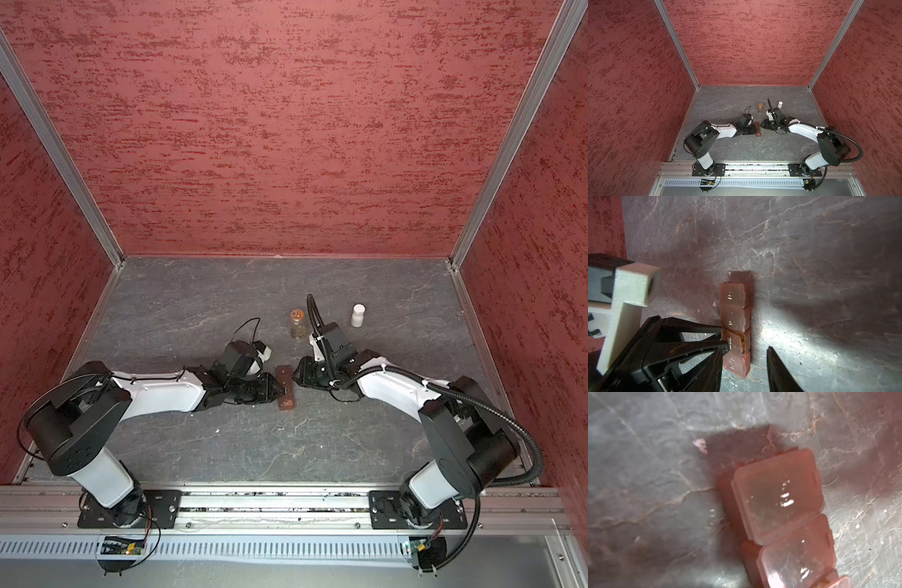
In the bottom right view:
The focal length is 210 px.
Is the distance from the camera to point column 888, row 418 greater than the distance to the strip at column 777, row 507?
Yes.

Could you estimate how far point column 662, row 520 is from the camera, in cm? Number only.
8.7

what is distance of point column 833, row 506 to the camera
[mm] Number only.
125

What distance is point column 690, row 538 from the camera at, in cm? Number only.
9.1

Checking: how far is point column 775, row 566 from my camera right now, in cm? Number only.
8.1

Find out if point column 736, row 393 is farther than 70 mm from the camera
Yes.

